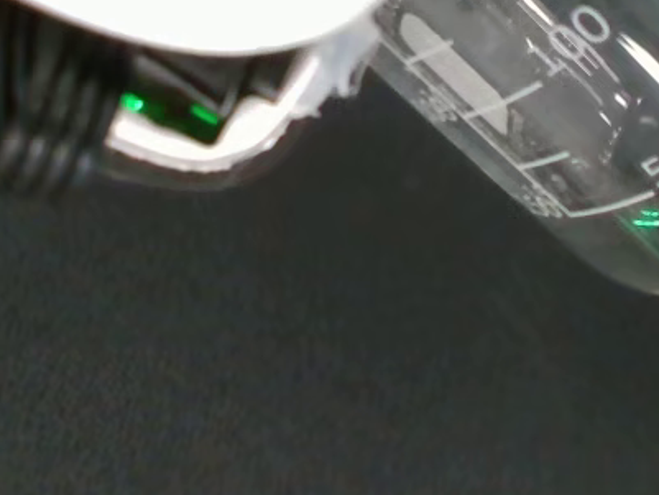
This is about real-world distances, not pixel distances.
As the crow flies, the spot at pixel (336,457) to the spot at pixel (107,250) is 89 mm.
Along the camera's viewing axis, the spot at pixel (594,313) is 308 mm out.
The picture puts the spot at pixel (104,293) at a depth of 262 mm.
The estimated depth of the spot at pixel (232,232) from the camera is 269 mm.
